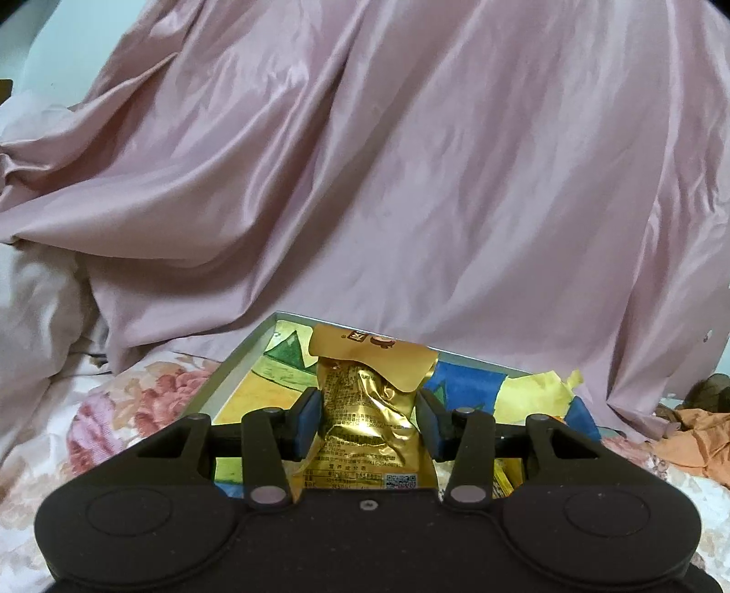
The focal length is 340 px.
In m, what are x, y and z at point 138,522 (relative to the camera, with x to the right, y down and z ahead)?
(-0.042, 0.038, 0.043)

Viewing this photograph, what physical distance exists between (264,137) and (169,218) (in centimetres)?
12.6

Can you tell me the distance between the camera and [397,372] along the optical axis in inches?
5.41

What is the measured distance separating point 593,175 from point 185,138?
1.637ft

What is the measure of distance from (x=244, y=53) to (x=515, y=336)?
53.8 centimetres

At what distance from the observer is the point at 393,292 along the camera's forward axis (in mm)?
460

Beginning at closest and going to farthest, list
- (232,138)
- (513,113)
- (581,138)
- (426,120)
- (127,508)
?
(127,508) < (232,138) < (581,138) < (513,113) < (426,120)

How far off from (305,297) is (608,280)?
0.46m

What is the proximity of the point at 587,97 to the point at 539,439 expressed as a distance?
1.457ft

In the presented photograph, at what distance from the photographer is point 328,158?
32.0cm

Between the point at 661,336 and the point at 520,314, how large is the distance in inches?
11.40

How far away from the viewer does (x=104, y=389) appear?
0.773 feet

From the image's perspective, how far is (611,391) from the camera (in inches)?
19.12

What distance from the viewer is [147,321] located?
30.9cm

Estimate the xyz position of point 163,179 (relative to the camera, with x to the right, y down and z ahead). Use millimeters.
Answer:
(-181, -118, 244)

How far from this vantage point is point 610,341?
500mm

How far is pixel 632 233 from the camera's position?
1.308 feet

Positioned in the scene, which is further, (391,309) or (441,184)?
(391,309)

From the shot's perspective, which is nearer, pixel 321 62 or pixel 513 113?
pixel 321 62

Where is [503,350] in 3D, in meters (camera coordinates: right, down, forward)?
(0.203, 0.054, 0.485)

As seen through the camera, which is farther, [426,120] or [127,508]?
[426,120]

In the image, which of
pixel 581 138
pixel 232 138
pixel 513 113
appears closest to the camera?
pixel 232 138

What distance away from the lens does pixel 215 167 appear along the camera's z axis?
0.27 m
